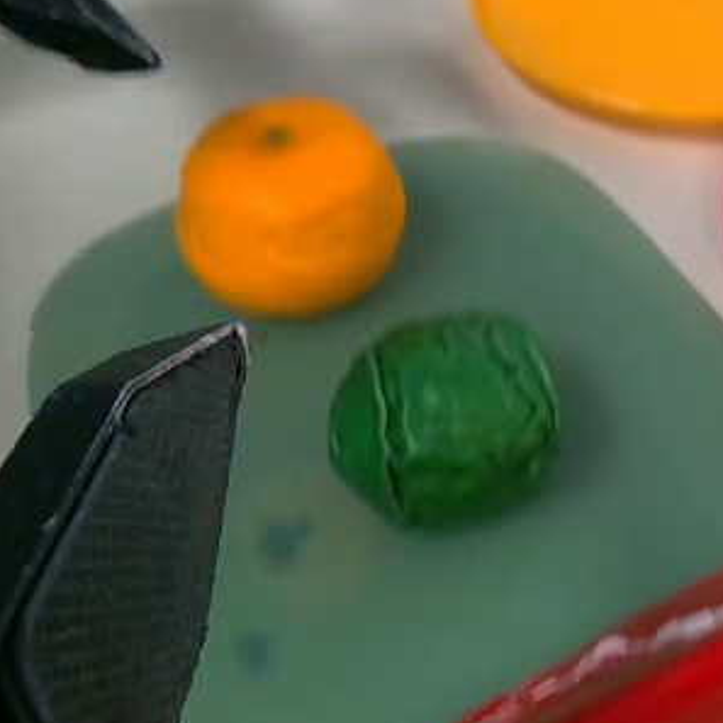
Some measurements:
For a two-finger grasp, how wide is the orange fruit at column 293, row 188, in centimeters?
I'd estimate 6.8 centimeters.
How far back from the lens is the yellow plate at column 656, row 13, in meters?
Around 0.465 meters.
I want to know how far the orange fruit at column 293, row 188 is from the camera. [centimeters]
Around 27.8 centimeters.
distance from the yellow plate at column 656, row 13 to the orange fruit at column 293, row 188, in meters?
Close to 0.254 meters.
